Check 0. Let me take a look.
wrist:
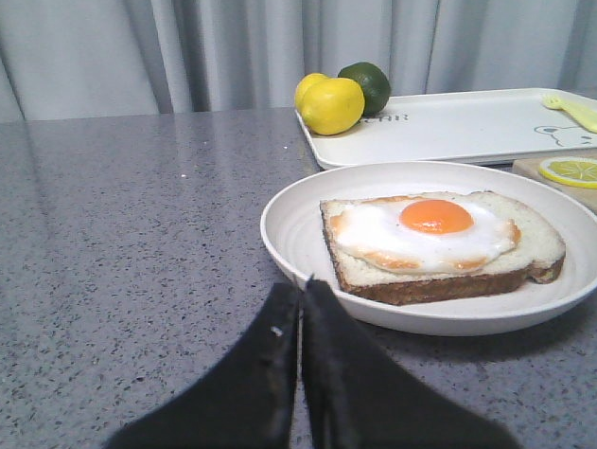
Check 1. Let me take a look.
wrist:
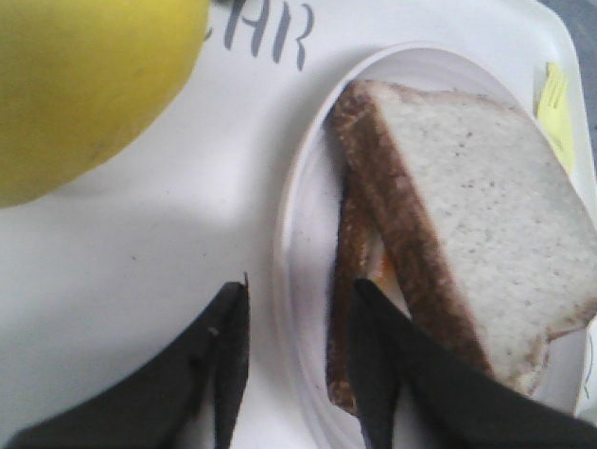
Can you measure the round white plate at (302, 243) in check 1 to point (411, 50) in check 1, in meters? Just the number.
0.100
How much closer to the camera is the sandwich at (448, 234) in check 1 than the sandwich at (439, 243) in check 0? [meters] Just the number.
0.104
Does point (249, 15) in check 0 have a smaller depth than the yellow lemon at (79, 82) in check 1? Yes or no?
No.
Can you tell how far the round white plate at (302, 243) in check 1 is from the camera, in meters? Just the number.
0.181
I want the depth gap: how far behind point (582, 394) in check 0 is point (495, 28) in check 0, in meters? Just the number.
0.522
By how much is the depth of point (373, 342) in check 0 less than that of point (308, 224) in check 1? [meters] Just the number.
0.097
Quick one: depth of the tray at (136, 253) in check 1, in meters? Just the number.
0.147
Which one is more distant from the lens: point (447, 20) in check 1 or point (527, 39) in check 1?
point (527, 39) in check 1
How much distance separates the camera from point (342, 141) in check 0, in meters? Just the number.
0.519
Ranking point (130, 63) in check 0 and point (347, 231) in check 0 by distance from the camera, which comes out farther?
point (130, 63) in check 0
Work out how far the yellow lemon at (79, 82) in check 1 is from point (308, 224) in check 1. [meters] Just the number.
0.108
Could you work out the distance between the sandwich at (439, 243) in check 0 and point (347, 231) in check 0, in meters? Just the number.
0.052
